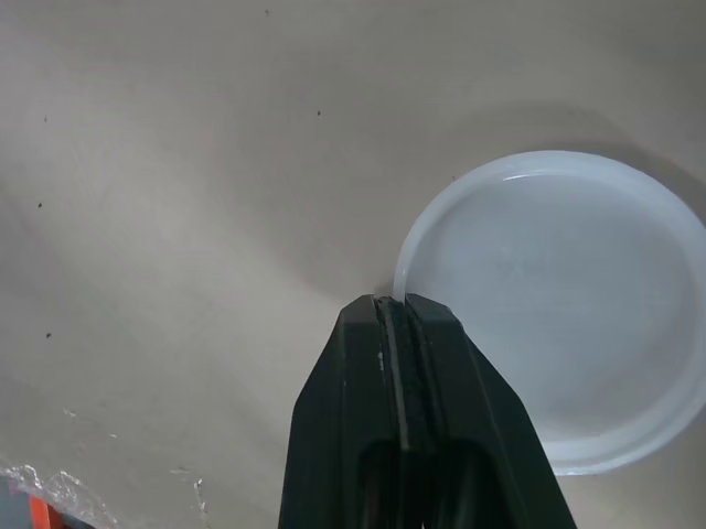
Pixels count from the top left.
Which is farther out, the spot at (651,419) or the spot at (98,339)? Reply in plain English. Between the spot at (651,419) and the spot at (98,339), the object deeper in the scene is the spot at (98,339).
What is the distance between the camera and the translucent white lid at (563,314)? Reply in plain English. From where the picture was taken, the translucent white lid at (563,314) is about 10 cm away.
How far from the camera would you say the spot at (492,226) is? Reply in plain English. The depth of the spot at (492,226) is 10 cm.
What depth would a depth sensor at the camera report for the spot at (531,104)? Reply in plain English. The image puts the spot at (531,104) at a depth of 9 cm.
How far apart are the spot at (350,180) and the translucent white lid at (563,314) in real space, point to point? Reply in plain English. The vector from the spot at (350,180) to the translucent white lid at (563,314) has a length of 6 cm.
